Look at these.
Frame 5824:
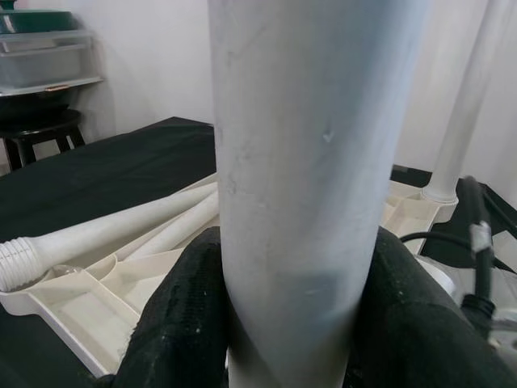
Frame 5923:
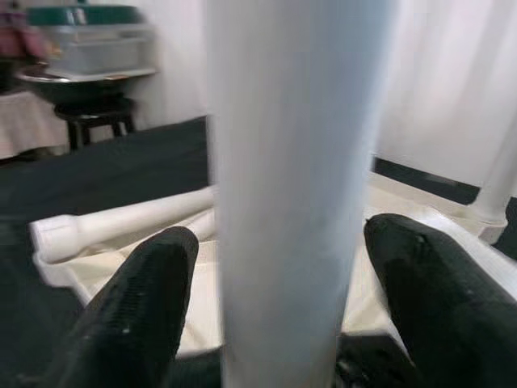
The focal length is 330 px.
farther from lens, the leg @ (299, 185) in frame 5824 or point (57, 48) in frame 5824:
point (57, 48) in frame 5824
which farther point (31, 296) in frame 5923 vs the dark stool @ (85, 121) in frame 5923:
the dark stool @ (85, 121) in frame 5923
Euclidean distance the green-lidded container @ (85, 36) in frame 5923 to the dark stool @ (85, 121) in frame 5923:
23.5 cm
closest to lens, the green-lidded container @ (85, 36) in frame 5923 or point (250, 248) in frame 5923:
point (250, 248) in frame 5923
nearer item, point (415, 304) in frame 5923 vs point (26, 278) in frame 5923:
point (415, 304) in frame 5923
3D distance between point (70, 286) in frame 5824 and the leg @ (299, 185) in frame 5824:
35.2 cm
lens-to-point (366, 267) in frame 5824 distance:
6.4 cm
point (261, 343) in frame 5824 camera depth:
6.6 cm
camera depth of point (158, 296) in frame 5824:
6.3 cm
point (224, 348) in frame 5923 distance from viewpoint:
9.1 cm
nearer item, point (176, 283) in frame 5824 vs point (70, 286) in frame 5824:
point (176, 283) in frame 5824
